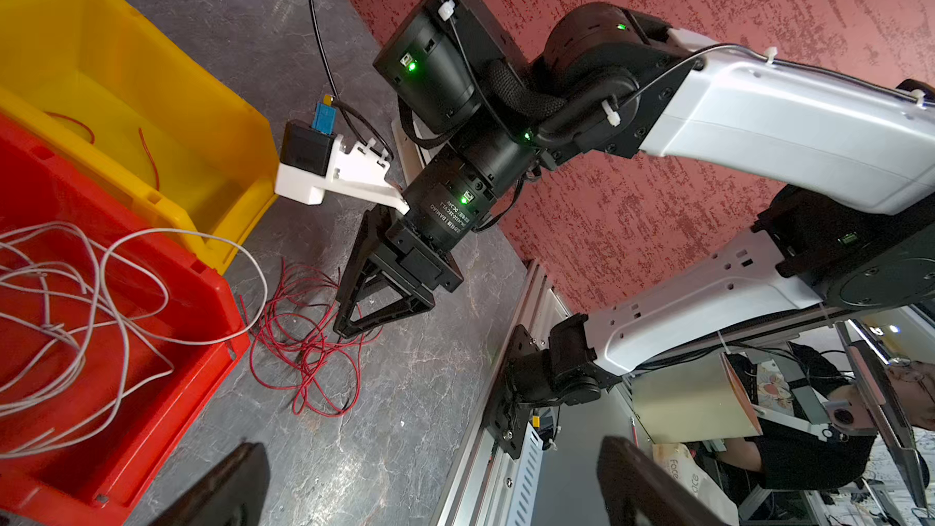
What's the distance between the gripper's fingertips and the yellow bin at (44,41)?
=> Distance from the fingertips to the yellow bin: 35.0 cm.
